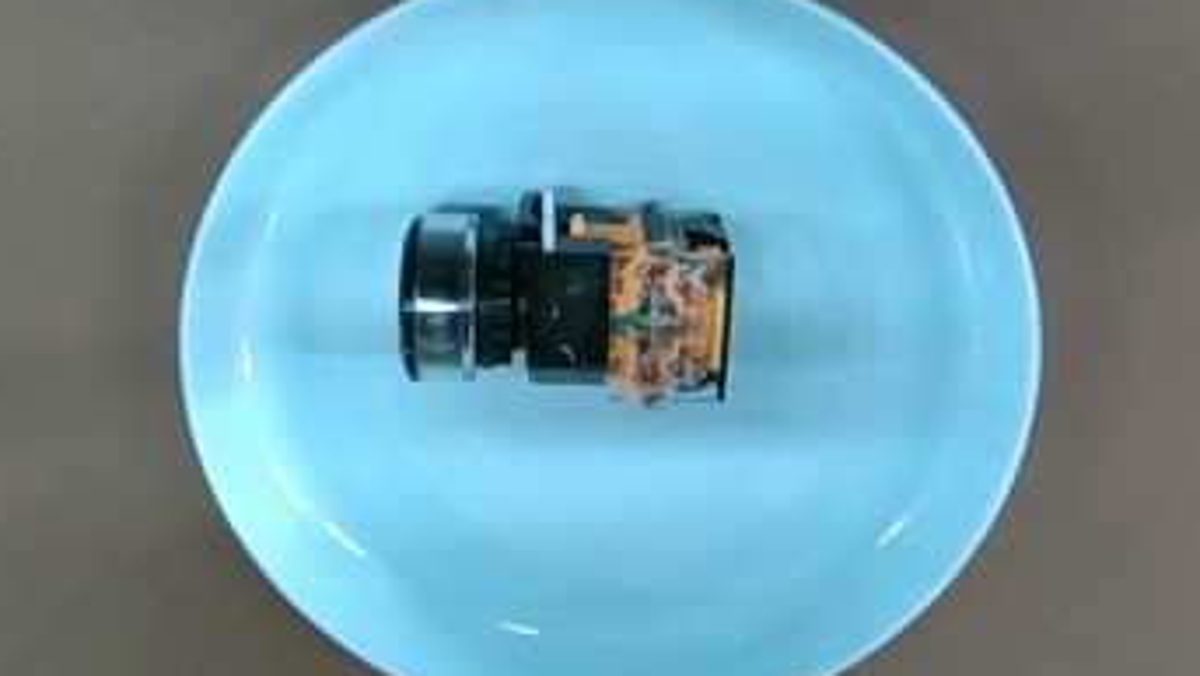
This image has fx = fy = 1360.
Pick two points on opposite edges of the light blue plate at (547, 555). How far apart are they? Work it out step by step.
Real size ≈ 18.4 cm
Opposite edges: (183, 341), (1037, 341)
Apparent size = 1037 - 183 = 854 px
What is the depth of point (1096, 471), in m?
0.33
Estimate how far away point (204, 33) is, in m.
0.28
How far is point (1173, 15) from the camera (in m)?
0.29
